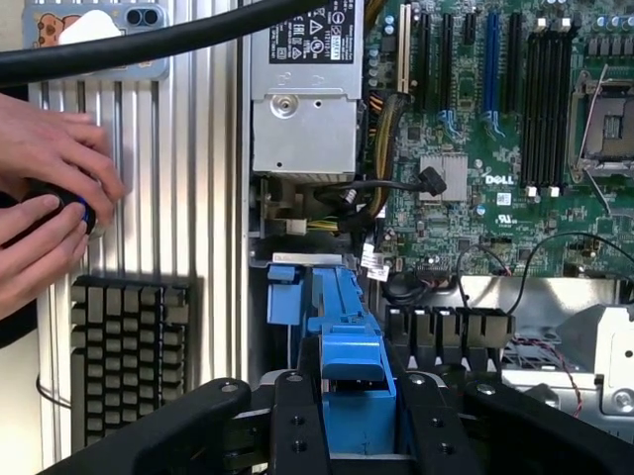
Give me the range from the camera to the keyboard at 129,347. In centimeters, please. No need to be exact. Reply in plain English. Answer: It's about 39 centimetres away.
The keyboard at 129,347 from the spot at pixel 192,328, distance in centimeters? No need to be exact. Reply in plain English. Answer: ~6 centimetres
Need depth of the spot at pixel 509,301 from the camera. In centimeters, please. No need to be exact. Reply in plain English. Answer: It's about 39 centimetres away.
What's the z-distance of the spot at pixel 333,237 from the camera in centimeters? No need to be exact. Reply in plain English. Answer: About 34 centimetres.
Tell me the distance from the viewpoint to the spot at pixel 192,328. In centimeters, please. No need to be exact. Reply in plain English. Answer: It's roughly 42 centimetres from the lens.
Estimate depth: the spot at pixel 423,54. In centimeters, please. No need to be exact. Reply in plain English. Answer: Maybe 36 centimetres.
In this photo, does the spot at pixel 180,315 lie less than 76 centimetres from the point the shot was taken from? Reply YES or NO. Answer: YES
